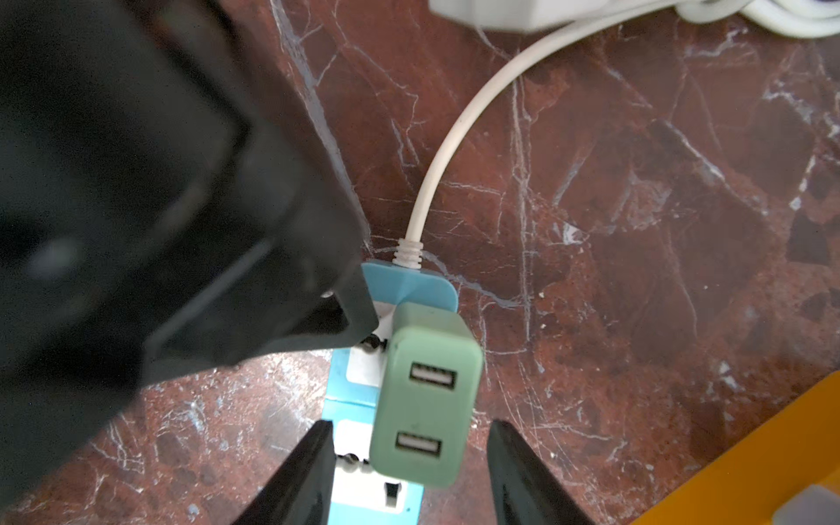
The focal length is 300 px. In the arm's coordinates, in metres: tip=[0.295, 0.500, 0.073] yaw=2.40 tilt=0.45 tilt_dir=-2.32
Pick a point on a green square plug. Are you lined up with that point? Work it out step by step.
Green square plug: at (427, 396)
Spot straight below the gripper: (412, 433)
Error right in the picture ≈ 0.004 m
Error up in the picture ≈ 0.018 m
Picture right, in the arm's axes = (cos(yaw), sin(yaw)) = (cos(2.40), sin(2.40)) = (-0.737, 0.675)
Picture up, in the arm's axes = (-sin(yaw), cos(yaw)) = (-0.675, -0.737)
Move = error right × picture right + error up × picture up = 0.004 × (-0.737, 0.675) + 0.018 × (-0.675, -0.737) = (-0.015, -0.011) m
Goal = tip + move = (0.295, 0.500) + (-0.015, -0.011) = (0.280, 0.489) m
Distance to move = √((-0.015)² + (-0.011)²) = 0.019 m
Lined up (within 0.02 m)? 0.019 < 0.02, so yes
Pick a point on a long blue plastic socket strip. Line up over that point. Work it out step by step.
Long blue plastic socket strip: at (409, 286)
Spot straight below the gripper: (412, 433)
Error right in the picture ≈ -0.002 m
Error up in the picture ≈ 0.042 m
Picture right, in the arm's axes = (cos(yaw), sin(yaw)) = (cos(2.40), sin(2.40)) = (-0.737, 0.675)
Picture up, in the arm's axes = (-sin(yaw), cos(yaw)) = (-0.675, -0.737)
Move = error right × picture right + error up × picture up = -0.002 × (-0.737, 0.675) + 0.042 × (-0.675, -0.737) = (-0.027, -0.032) m
Goal = tip + move = (0.295, 0.500) + (-0.027, -0.032) = (0.268, 0.468) m
Distance to move = √((-0.027)² + (-0.032)²) = 0.042 m
Lined up already (within 0.02 m)? 0.042 ≥ 0.02, so no
